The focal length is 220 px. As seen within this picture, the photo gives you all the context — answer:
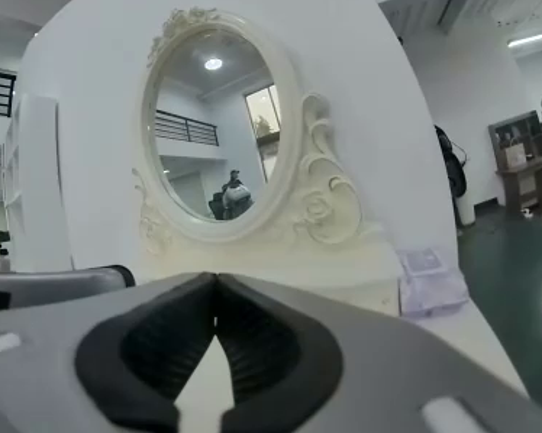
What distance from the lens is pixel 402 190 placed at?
433 mm

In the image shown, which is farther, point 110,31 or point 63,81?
point 63,81

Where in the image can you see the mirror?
[212, 132]

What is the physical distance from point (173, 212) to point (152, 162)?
18.3 cm

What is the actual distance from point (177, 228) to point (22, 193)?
1.068 meters

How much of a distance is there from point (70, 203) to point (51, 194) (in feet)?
0.533

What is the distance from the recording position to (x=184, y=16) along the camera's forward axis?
439 mm

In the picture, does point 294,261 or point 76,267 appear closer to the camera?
point 294,261

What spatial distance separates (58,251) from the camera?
0.921 meters

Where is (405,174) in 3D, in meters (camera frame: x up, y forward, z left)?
(0.074, 0.427, -0.276)

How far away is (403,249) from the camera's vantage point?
1.469 feet

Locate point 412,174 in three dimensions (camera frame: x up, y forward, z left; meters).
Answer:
(0.073, 0.424, -0.291)

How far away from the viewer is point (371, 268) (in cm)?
35.4

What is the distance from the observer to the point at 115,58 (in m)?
0.630

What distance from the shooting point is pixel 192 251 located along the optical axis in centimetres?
60.8

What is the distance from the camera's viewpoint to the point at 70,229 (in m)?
0.951

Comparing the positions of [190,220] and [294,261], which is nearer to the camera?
[294,261]

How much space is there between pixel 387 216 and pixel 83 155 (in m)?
1.251
